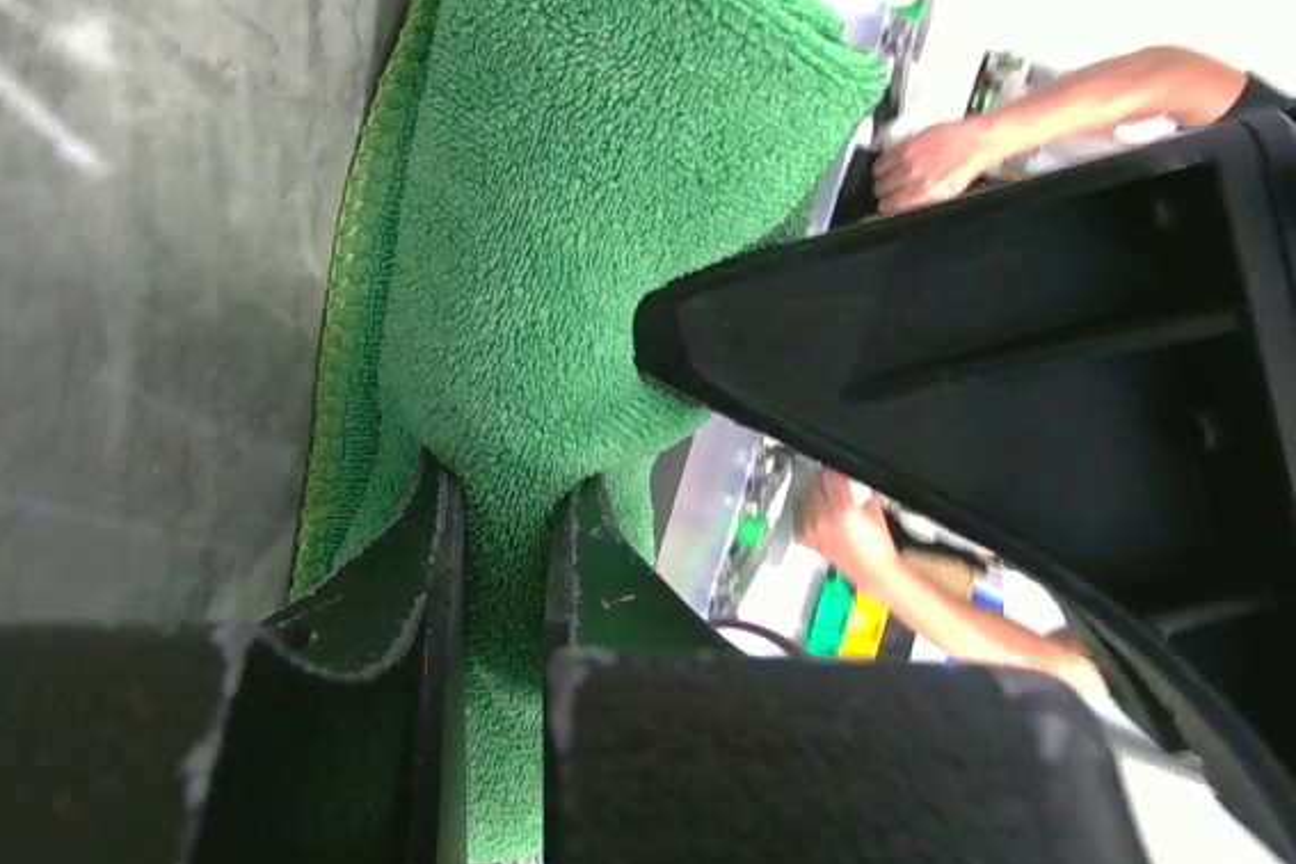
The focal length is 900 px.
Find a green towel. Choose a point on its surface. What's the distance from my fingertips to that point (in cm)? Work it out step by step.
Where the fingertips would meet: pixel (525, 475), depth ≈ 14.9 cm
Green towel: pixel (618, 101), depth ≈ 11.8 cm
Ahead = object depth − fingertip depth = 11.8 − 14.9 = -3.1 cm
Right of the fingertips ≈ 1.3 cm
Down from the fingertips ≈ -5.3 cm
Total distance = √(ahead² + right² + down²) = √((-3.1)² + 1.3² + (-5.3)²) = 6.3 cm
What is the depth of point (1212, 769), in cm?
12.4
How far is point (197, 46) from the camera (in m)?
0.10
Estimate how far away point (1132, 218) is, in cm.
11.9
